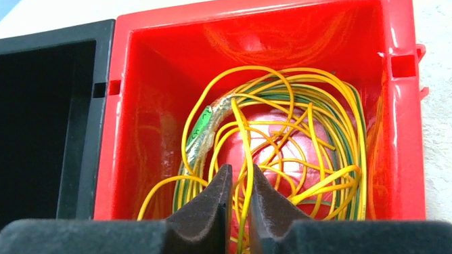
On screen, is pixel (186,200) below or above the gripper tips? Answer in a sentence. Pixel (186,200) appears below the gripper tips in the camera image.
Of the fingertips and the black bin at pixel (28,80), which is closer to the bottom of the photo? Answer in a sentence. The fingertips are closer to the bottom edge than the black bin at pixel (28,80).
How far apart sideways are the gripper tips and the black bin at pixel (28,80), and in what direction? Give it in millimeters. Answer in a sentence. The side-to-side move that centers the gripper on the black bin at pixel (28,80) is 134mm left.
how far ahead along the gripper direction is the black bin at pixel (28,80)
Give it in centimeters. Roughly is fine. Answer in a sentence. The gripper's remaining advance to be level with the black bin at pixel (28,80) is 6cm.
